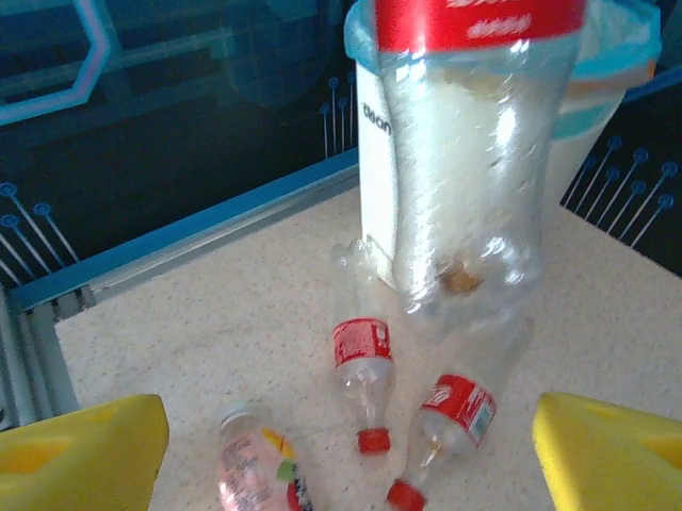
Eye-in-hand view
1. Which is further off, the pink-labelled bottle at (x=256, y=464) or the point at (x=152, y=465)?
the pink-labelled bottle at (x=256, y=464)
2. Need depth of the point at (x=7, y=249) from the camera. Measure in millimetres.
523 millimetres
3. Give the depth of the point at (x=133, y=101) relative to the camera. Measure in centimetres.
50.6 centimetres
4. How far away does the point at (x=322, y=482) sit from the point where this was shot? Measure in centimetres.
38.8 centimetres
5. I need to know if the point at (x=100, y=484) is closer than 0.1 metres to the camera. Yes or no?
yes
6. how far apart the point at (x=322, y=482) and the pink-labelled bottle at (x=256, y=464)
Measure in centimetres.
8.4 centimetres
